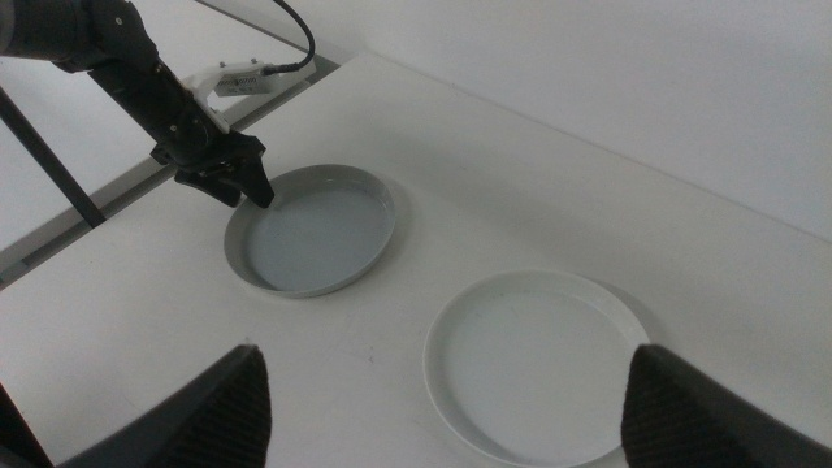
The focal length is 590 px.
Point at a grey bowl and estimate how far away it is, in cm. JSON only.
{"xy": [313, 232], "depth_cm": 62.4}
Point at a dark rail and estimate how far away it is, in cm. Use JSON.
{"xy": [52, 170], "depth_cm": 59.3}
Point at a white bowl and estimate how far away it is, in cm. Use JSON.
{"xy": [540, 364], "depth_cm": 49.2}
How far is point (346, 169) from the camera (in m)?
0.66
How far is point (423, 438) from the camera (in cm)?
46.3
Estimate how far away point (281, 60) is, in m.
0.87
